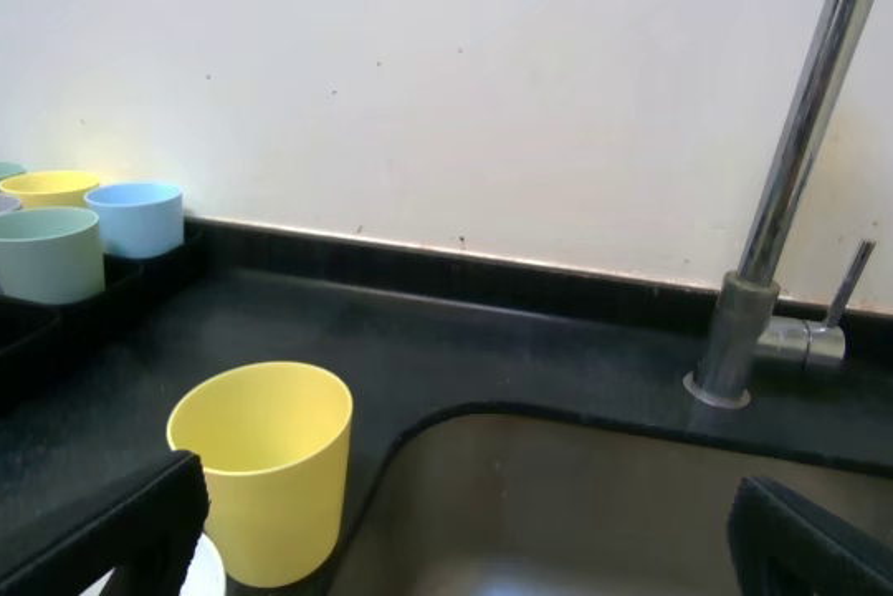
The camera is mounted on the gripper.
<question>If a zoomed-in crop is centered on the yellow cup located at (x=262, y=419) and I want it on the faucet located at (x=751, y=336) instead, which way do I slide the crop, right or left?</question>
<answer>right</answer>
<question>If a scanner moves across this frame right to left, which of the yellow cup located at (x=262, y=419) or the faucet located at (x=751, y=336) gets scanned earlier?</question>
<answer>the faucet</answer>
